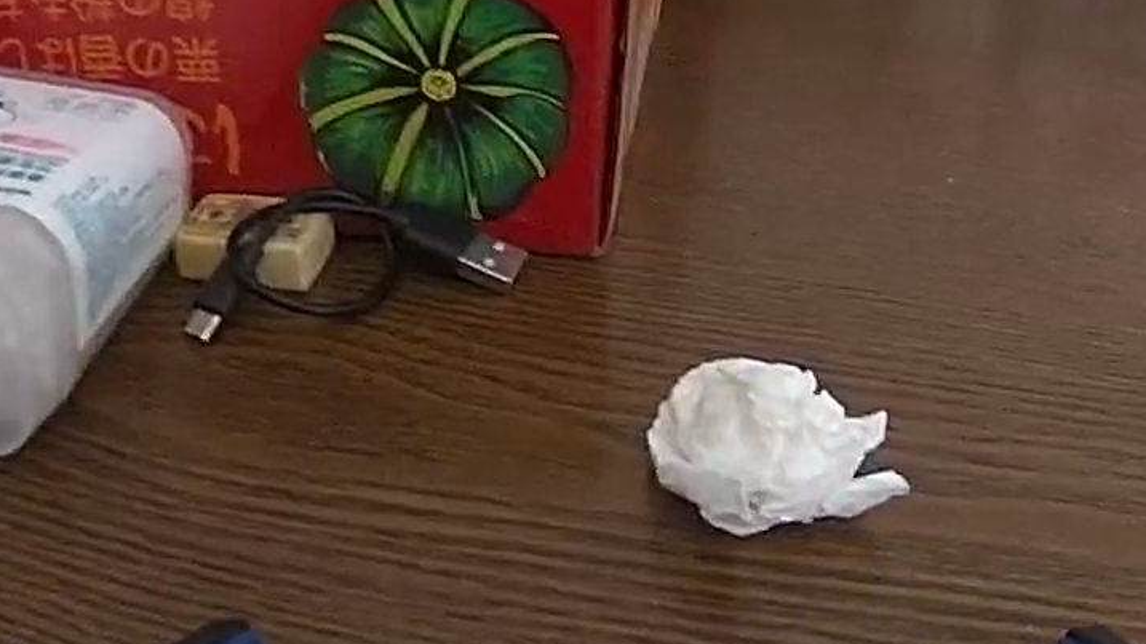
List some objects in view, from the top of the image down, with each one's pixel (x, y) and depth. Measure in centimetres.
black USB cable: [440, 245]; 25.1 cm
crumpled white tissue: [755, 446]; 19.2 cm

